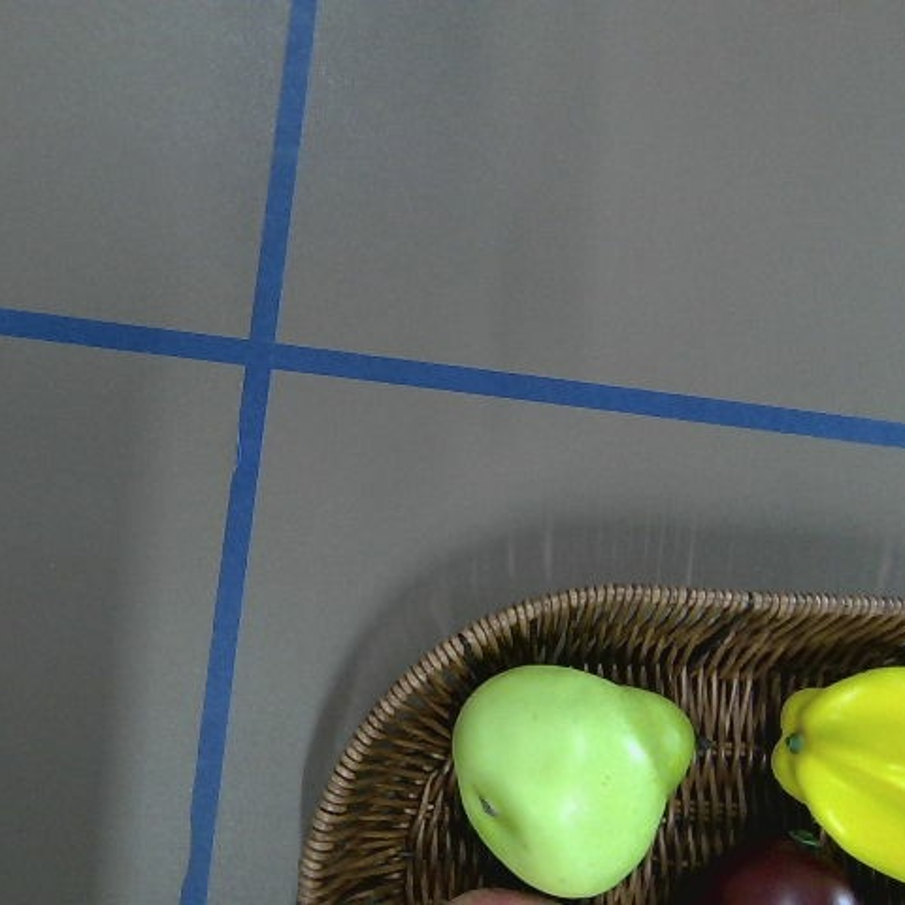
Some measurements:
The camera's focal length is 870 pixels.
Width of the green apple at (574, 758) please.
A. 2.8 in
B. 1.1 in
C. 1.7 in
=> A. 2.8 in
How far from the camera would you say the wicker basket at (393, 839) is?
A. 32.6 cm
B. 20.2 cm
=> A. 32.6 cm
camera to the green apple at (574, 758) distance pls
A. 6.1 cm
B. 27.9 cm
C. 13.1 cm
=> B. 27.9 cm
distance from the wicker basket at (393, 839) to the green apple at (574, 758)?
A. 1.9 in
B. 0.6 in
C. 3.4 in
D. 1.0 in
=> C. 3.4 in
